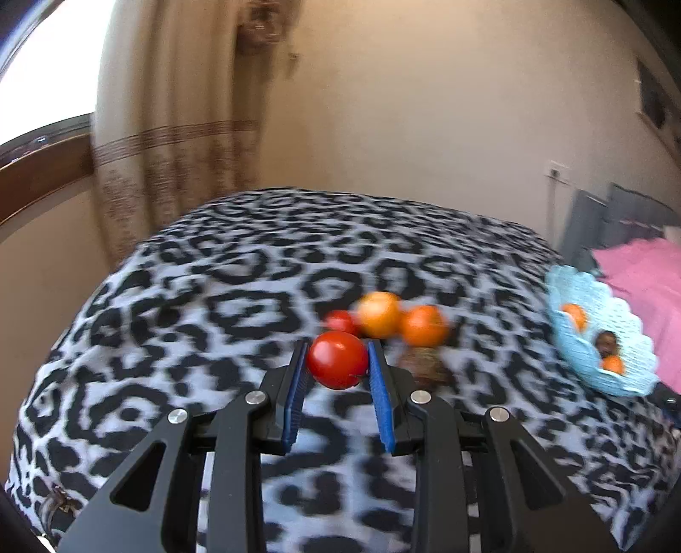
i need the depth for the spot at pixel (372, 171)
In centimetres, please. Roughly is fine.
~112 cm

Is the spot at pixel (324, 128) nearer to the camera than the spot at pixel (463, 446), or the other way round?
the spot at pixel (463, 446)

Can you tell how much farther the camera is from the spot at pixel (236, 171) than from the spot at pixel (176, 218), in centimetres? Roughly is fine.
~52 cm

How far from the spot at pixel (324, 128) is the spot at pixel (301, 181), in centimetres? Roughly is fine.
~28 cm

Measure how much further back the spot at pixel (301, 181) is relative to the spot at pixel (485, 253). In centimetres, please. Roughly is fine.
~82 cm

